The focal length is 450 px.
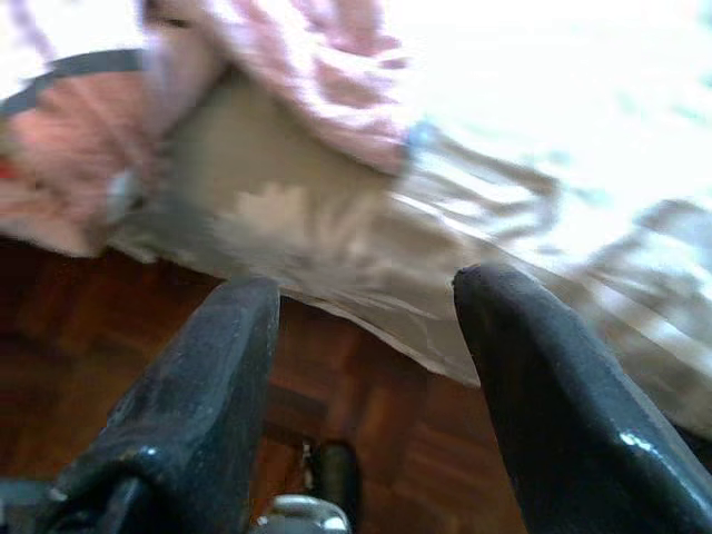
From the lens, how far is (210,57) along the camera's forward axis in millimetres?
252

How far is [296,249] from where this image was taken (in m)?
0.33

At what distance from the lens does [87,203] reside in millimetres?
258

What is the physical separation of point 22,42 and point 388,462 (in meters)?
0.64

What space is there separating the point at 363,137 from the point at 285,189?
66 millimetres

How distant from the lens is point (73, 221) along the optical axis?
266 millimetres

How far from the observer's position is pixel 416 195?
0.29 meters

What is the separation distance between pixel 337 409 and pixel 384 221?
1.483 feet

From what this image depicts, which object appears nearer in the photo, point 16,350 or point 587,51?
point 587,51

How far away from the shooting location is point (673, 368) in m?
0.30

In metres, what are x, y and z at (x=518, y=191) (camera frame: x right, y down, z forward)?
(0.108, -0.045, 0.289)

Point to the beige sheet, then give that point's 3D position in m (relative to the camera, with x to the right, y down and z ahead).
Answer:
(334,233), at (-0.013, -0.020, 0.317)

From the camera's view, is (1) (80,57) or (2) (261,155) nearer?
(1) (80,57)

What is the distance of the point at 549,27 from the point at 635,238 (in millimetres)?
155

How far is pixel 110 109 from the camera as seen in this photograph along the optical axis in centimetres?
23.4

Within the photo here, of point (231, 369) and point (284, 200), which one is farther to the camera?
point (284, 200)

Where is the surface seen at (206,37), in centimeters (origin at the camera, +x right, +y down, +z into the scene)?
(-8.1, -12.4, 24.6)

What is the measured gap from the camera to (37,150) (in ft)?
0.77
